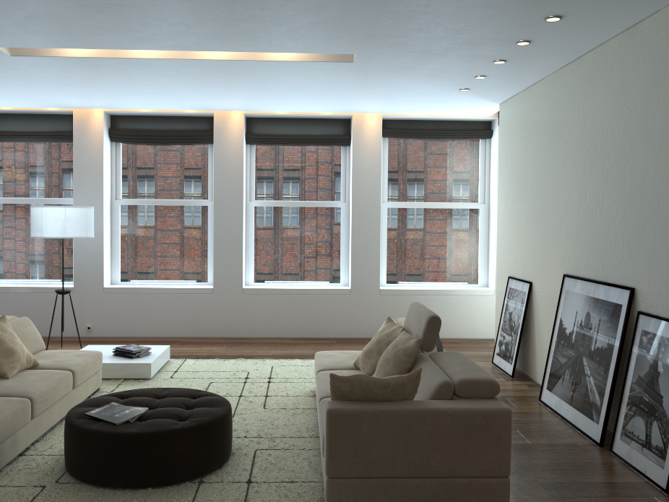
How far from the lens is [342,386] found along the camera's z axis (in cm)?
351

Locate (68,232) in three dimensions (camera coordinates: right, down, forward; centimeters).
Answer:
(-302, -21, 725)

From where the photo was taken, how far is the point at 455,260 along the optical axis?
9.04 meters

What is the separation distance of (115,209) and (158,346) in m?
2.59

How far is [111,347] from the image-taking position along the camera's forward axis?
693cm

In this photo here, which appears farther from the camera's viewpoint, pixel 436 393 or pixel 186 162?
pixel 186 162

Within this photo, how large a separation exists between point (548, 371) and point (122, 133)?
20.2 feet

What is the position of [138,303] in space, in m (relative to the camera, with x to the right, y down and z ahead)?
(-2.61, 0.69, 8.50)

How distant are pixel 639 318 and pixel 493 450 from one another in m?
1.68

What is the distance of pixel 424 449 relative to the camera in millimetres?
3442

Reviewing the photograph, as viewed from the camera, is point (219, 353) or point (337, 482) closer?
point (337, 482)

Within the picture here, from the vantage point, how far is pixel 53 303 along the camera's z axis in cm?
844

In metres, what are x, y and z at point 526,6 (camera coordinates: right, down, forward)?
(1.25, -1.60, 4.19)

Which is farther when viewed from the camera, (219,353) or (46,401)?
(219,353)

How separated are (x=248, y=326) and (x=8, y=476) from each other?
15.8ft

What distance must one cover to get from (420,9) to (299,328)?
5235mm

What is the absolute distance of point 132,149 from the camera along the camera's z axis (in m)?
8.77

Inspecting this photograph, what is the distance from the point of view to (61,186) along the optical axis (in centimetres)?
875

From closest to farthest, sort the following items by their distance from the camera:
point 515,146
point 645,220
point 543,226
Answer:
point 645,220, point 543,226, point 515,146

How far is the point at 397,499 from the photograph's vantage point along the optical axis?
11.3 ft

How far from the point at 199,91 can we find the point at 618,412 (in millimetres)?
5159

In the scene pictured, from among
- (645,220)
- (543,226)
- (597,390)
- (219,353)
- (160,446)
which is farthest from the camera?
(219,353)

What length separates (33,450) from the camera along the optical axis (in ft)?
14.1
